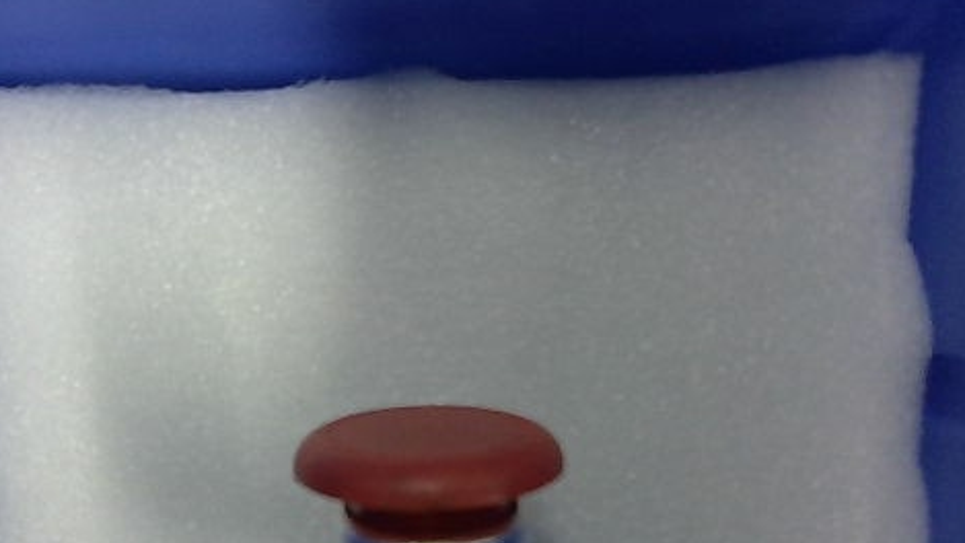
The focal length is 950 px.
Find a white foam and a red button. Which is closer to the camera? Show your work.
White foam: at (655, 268), depth ≈ 19.5 cm
Red button: at (422, 474), depth ≈ 14.2 cm
Depths: 14.2 < 19.5
Closer to the camera: red button
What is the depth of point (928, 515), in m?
0.187
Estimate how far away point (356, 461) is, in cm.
14.6
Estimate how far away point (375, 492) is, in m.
0.142
